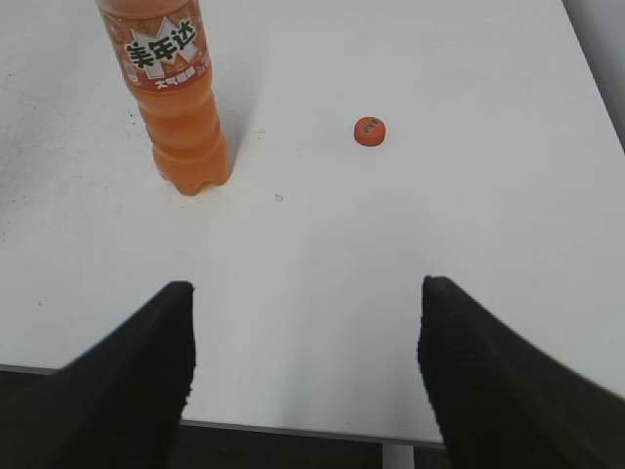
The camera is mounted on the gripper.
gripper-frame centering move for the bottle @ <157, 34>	88 mm left, 53 mm up
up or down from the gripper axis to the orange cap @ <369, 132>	down
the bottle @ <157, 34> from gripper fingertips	239 mm
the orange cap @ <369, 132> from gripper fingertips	352 mm
